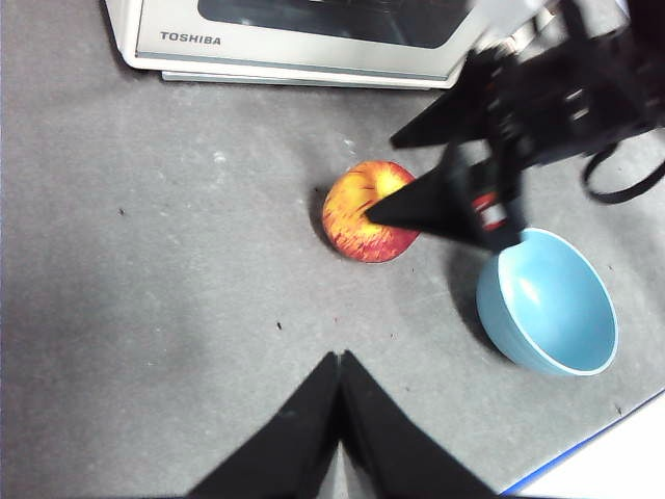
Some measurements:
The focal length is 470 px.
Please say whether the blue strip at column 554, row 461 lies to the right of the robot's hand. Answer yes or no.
yes
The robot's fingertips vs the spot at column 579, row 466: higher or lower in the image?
higher
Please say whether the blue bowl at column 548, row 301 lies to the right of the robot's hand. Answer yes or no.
yes
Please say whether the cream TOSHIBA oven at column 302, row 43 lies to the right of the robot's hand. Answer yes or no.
no
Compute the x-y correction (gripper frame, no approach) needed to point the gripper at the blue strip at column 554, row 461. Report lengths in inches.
right: 6.6 in; down: 8.4 in
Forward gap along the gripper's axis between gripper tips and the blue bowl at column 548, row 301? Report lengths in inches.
11.1 in
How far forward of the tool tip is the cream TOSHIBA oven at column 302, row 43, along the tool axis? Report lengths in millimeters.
297 mm
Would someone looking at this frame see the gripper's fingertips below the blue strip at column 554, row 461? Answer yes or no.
no
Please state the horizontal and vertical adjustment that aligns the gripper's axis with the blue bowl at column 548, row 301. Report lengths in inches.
right: 7.4 in; down: 4.9 in
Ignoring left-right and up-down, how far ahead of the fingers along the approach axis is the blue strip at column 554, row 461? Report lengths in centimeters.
18.6 cm
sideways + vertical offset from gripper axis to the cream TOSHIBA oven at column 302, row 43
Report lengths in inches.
left: 1.2 in; up: 3.7 in
